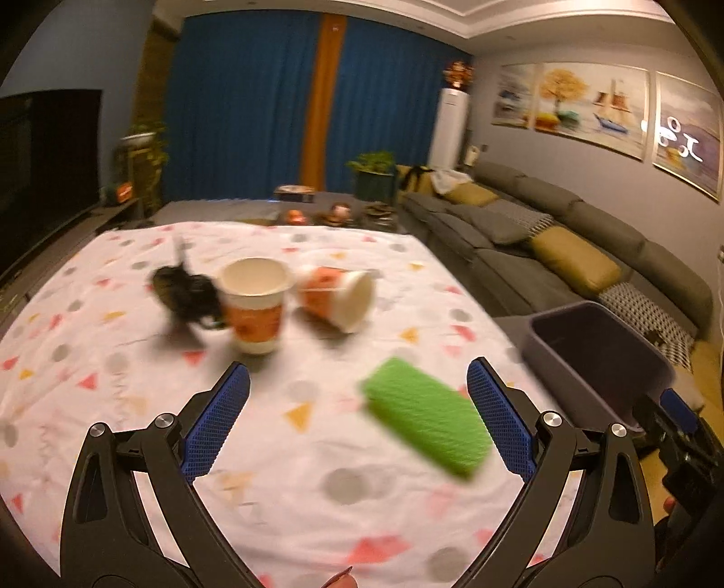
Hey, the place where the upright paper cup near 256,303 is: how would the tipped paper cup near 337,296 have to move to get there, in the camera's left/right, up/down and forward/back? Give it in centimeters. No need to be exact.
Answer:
left: 6cm, then down: 0cm, then back: 6cm
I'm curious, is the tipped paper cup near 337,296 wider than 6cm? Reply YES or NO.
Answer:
YES
